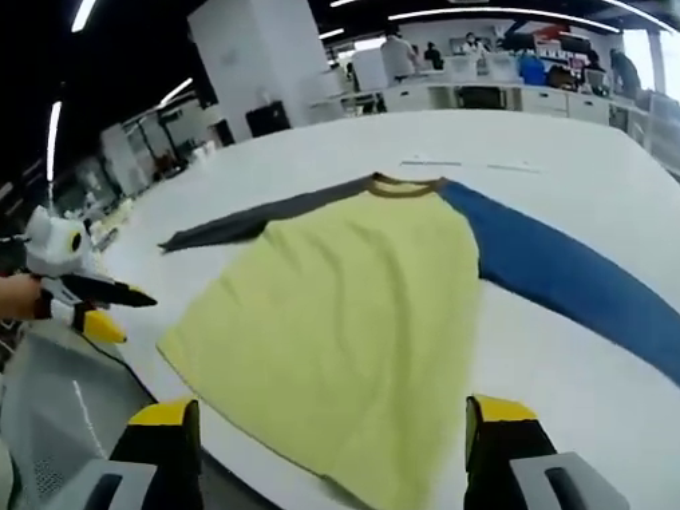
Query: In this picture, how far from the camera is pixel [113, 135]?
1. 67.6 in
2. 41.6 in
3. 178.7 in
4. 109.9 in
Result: 3.
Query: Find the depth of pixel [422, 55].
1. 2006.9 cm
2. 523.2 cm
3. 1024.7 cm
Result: 2.
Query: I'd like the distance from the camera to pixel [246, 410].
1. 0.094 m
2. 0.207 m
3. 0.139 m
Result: 2.
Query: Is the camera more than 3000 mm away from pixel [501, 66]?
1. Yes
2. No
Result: 2.
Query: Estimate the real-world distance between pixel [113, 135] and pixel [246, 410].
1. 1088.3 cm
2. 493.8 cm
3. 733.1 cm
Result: 3.
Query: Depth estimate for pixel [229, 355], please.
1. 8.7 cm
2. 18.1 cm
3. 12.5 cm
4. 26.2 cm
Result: 4.
